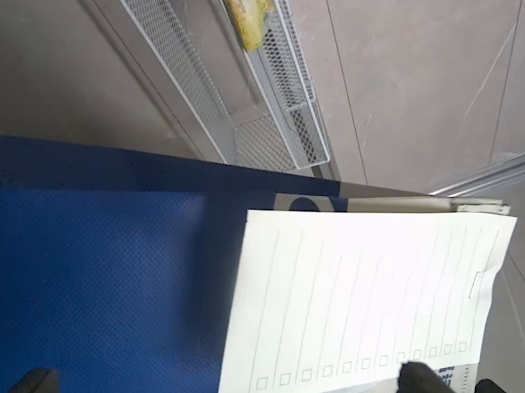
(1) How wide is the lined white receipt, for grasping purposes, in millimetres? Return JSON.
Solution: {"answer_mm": 70}
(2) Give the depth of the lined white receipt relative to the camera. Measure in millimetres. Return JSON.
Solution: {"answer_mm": 169}
